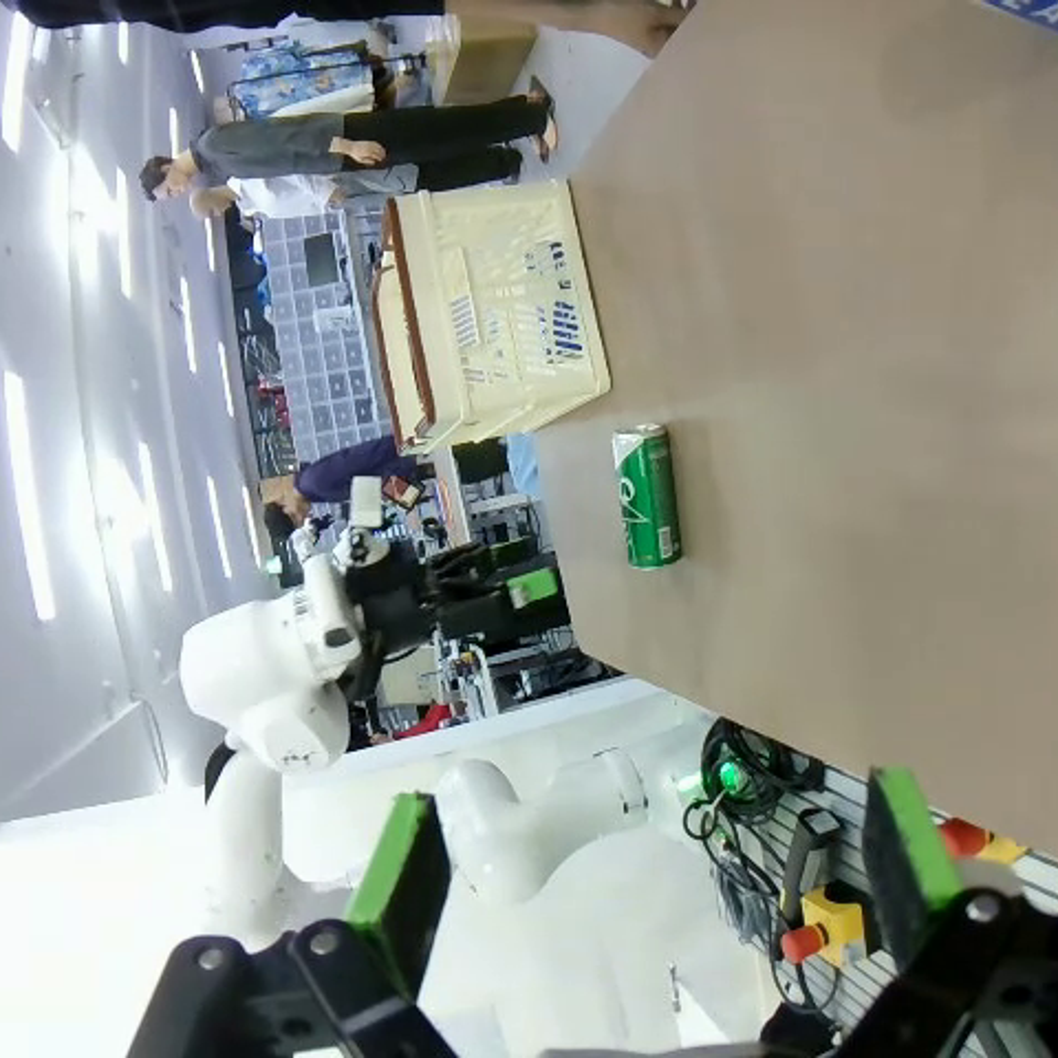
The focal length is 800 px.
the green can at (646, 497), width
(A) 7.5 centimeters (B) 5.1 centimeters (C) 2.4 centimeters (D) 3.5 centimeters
(B)
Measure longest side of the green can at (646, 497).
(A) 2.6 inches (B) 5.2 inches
(B)
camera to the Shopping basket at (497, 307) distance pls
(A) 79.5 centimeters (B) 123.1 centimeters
(A)
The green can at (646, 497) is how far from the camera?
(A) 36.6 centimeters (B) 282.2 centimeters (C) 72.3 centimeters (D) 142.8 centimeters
(C)
